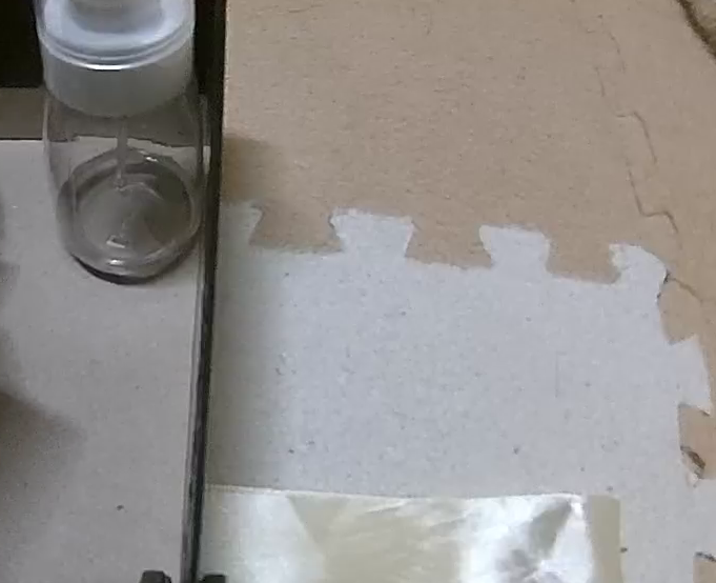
The distance from the camera to point (x=307, y=46) comes out to 27.8 cm.
The estimated depth of point (x=116, y=499) from the camera is 18.6 cm.
From the lens, point (x=566, y=47) is about 31.1 cm away.
Along the camera's viewing axis, point (x=448, y=545) is 19.7 cm out.
